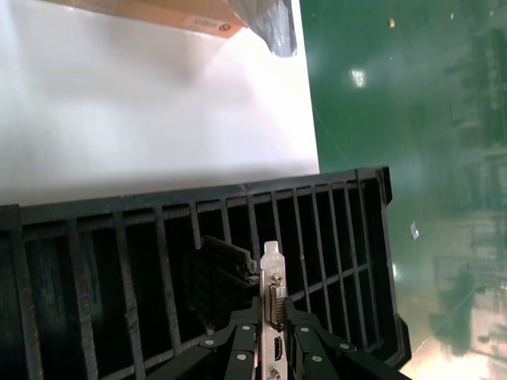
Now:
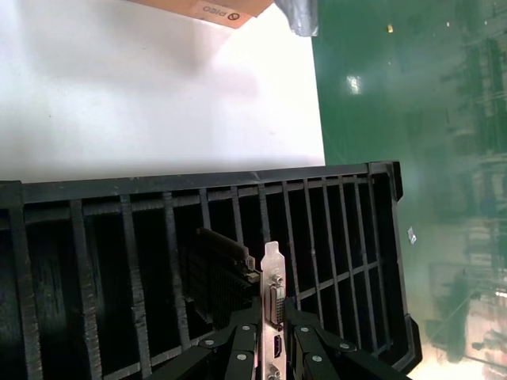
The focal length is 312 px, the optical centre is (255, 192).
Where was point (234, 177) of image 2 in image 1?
[222, 190]
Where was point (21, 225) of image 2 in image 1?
[21, 244]
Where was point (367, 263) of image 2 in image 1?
[357, 265]
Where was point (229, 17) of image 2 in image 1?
[220, 28]
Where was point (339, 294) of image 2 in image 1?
[328, 297]
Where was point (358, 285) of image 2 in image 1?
[348, 287]
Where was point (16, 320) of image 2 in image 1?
[20, 325]
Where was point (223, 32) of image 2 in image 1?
[215, 43]
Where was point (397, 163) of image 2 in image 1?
[386, 168]
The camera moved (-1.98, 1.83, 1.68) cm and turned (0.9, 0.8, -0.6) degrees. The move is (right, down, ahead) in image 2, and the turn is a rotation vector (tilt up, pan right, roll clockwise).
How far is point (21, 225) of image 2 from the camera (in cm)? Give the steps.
Same point in image 1: (21, 244)
Lens distortion: small
With the camera's turn undone = (21, 244) rotated by (-0.9, -0.8, 0.6) degrees = (13, 247)
Parallax in y = 247 - 225 = 22 px
Pixels from centre = 247 - 192 = 55 px
Depth = (focal length * move down - pixels from centre * move ahead) / parallax = (312 * 1.83 - 55 * 1.68) / 22 = (570.96 - 92.4) / 22 = 478.56 / 22 = 21.8 cm
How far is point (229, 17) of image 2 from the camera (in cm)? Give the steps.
Same point in image 1: (220, 28)
Lens distortion: small
With the camera's turn undone = (220, 28) rotated by (-0.9, -0.8, 0.6) degrees = (218, 34)
Parallax in y = 34 - 17 = 17 px
Pixels from centre = 34 - 192 = -158 px
Depth = (focal length * move down - pixels from centre * move ahead) / parallax = (312 * 1.83 - (-158) * 1.68) / 17 = (570.96 - (-265.44)) / 17 = 836.4 / 17 = 49.2 cm
